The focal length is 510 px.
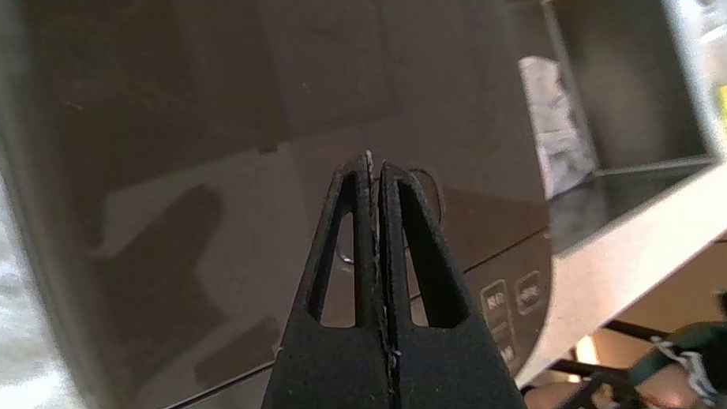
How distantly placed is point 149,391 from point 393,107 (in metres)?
0.150

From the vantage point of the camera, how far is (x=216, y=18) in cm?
18.8

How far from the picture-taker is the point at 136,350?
0.168 metres

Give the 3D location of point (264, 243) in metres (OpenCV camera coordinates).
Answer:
(-0.038, 0.015, 0.193)

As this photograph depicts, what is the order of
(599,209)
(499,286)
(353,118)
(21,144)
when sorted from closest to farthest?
(21,144) → (353,118) → (499,286) → (599,209)

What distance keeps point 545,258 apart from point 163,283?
0.202 m

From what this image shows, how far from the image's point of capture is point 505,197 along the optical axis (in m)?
0.267

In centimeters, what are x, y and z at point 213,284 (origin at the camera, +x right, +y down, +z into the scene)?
(-5.5, 2.9, 18.3)

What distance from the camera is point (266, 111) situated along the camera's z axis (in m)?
0.196

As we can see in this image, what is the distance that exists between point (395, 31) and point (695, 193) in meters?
0.785

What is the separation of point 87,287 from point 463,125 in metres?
0.180

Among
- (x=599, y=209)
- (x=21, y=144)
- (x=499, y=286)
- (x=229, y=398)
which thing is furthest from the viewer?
(x=599, y=209)

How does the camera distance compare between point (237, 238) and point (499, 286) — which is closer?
point (237, 238)

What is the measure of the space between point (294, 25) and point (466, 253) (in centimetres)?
12.9

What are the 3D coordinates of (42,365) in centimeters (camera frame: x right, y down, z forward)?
(-19.9, 10.0, 30.0)

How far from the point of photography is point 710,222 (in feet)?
2.719

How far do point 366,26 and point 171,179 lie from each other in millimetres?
109

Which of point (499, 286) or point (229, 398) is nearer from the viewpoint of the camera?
point (229, 398)

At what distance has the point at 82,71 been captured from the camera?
0.162 m

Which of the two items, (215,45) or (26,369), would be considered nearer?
(215,45)

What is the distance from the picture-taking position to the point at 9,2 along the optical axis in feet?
0.500

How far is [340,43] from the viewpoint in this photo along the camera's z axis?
0.217m

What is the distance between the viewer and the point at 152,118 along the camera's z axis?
0.174 m
